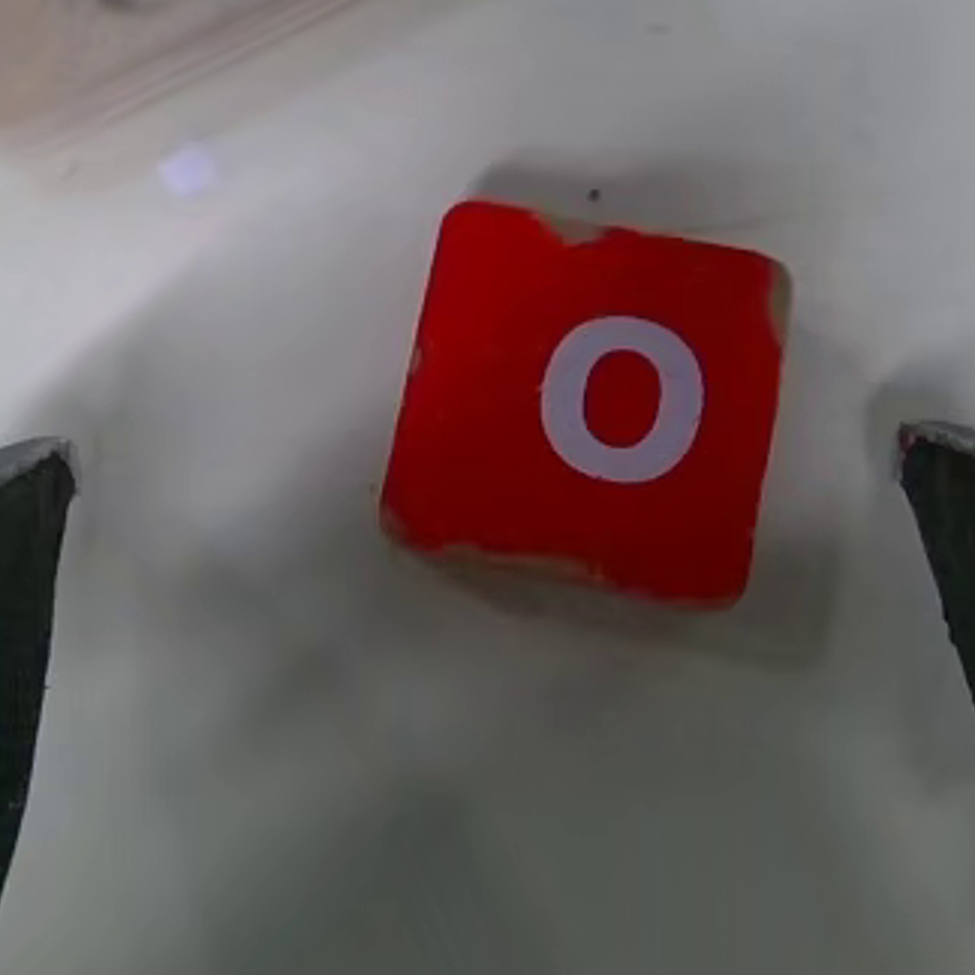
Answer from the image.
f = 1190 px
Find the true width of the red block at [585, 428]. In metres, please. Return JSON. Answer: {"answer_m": 0.032}
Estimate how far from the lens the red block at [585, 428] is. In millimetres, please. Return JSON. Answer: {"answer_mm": 105}
